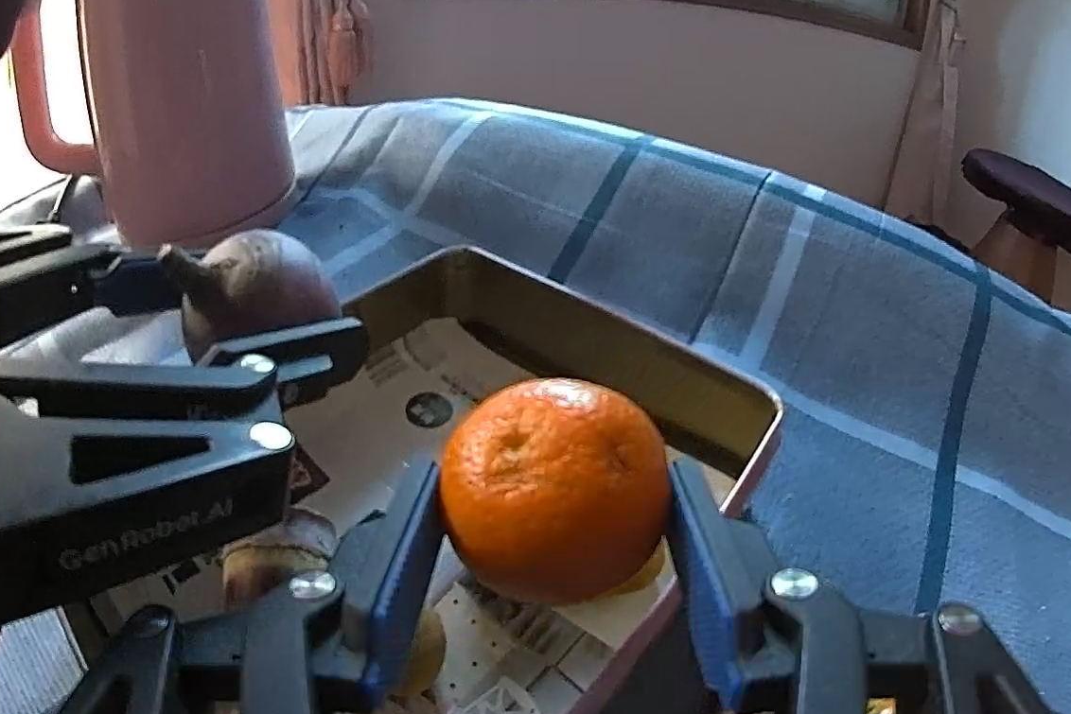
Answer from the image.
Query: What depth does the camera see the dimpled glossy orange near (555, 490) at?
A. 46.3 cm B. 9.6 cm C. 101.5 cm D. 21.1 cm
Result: B
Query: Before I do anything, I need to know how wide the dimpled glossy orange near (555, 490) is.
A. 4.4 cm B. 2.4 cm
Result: A
